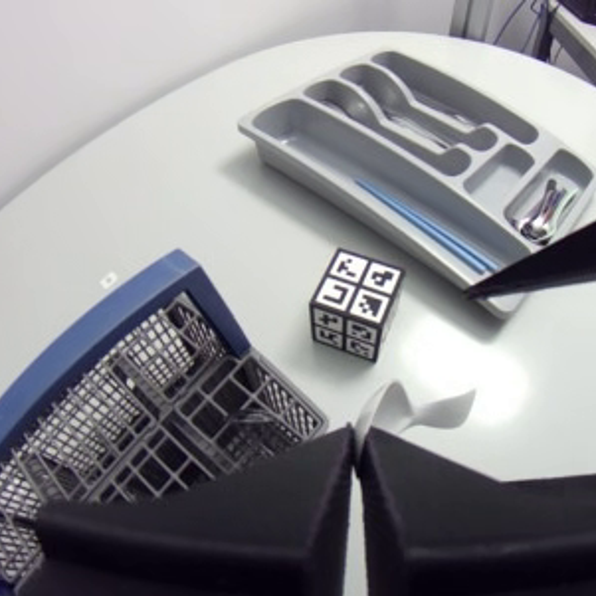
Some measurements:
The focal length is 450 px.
If the tray seen at (402, 119) had to go to where the patterned cube seen at (359, 290) is, what would the move be in the camera's left/right, up/down and forward/back directions? Use cm.
=> left: 6.0 centimeters / down: 24.7 centimeters / back: 20.6 centimeters
Does the patterned cube seen at (359, 290) have a width smaller than 8.6 centimeters? (Y/N)
=> Y
